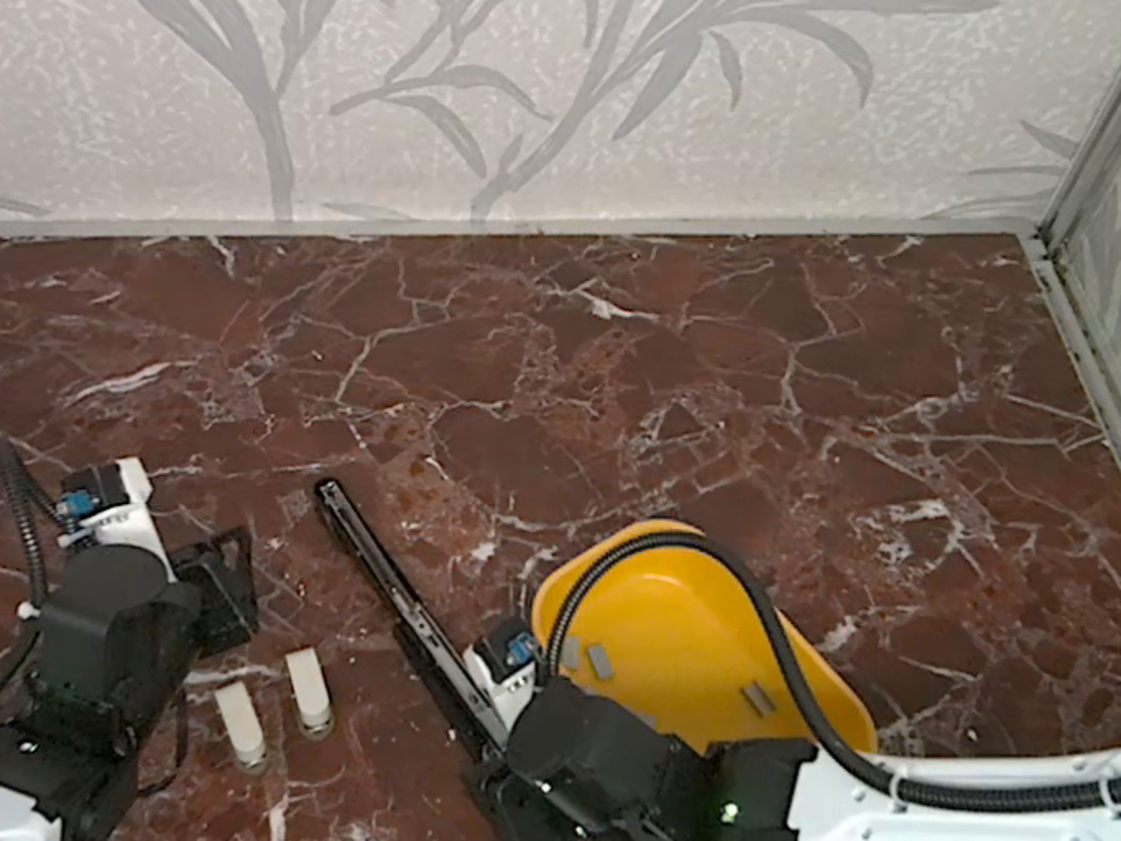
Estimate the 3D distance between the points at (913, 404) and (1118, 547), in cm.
20.0
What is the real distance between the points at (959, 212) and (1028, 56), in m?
0.202
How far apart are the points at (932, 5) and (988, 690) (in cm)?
59.1
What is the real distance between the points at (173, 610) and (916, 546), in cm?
62.3
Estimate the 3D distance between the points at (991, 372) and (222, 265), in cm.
74.8
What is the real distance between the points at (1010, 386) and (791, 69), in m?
0.358
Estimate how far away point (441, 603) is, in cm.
97.1
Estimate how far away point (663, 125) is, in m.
1.193
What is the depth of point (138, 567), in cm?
67.6
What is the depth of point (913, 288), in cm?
119.8
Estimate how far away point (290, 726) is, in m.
0.906
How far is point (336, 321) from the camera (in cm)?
116.8
